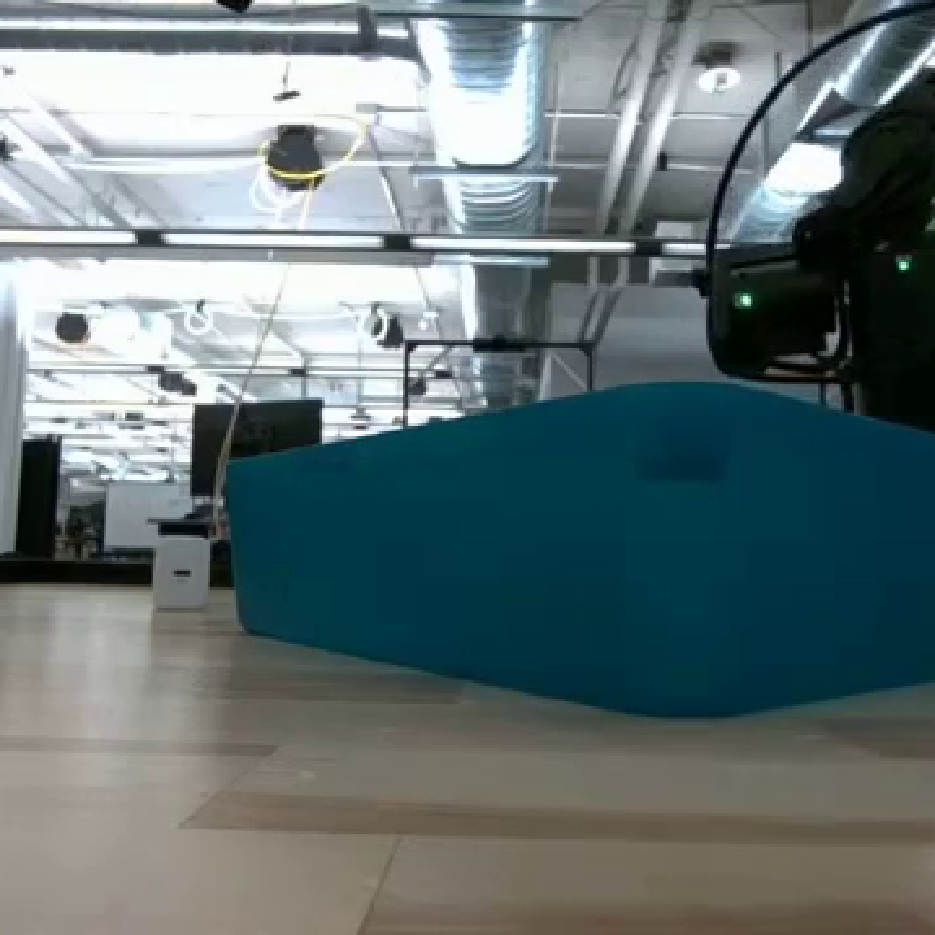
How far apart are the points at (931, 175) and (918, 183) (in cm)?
0.7
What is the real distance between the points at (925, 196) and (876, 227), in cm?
3.8
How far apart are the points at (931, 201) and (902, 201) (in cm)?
2.4
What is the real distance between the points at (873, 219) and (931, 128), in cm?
5.2
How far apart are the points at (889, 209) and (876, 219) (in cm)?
1.8
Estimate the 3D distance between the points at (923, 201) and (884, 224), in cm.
2.7
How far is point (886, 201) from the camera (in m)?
0.452
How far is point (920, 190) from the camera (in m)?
0.442
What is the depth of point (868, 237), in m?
0.501
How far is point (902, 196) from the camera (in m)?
0.450
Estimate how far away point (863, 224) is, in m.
0.488
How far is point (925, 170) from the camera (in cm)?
44.2
